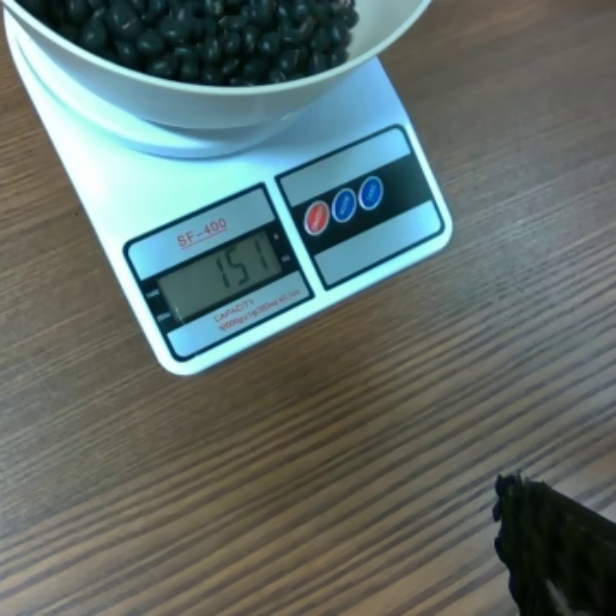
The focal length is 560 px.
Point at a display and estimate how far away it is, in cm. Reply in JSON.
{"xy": [242, 264], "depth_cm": 24.2}
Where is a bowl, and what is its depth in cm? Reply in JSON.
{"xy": [185, 105], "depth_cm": 16.9}
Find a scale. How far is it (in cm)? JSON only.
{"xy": [257, 219], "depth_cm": 24.3}
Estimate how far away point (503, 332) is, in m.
0.281
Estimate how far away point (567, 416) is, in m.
0.282
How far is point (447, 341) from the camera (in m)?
0.275
